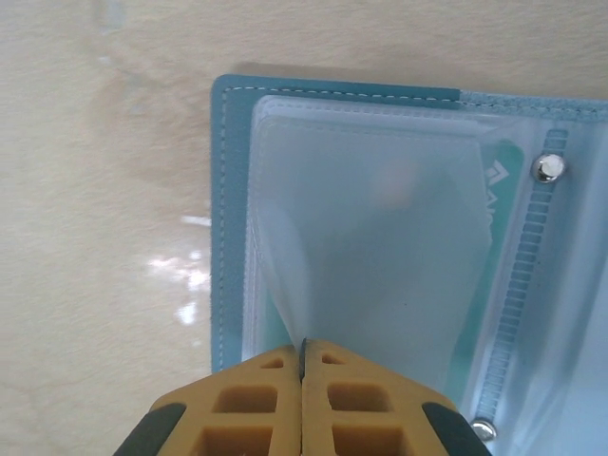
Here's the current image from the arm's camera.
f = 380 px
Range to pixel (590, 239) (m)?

Around 0.087 meters.

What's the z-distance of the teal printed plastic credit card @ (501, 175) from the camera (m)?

About 0.089 meters from the camera.

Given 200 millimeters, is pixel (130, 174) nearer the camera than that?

Yes

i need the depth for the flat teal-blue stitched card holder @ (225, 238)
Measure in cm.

I'd estimate 10.8 centimeters.

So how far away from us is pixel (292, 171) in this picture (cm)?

Roughly 9.9 centimeters from the viewpoint.

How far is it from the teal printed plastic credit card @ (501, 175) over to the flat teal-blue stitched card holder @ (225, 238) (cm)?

That's roughly 7.4 centimeters.

